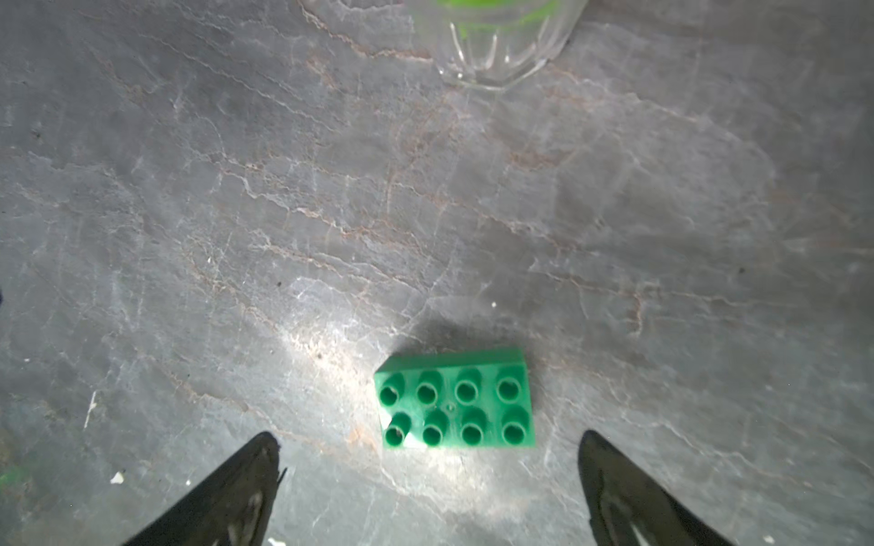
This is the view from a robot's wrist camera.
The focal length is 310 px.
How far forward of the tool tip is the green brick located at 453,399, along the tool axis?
0.028 m.
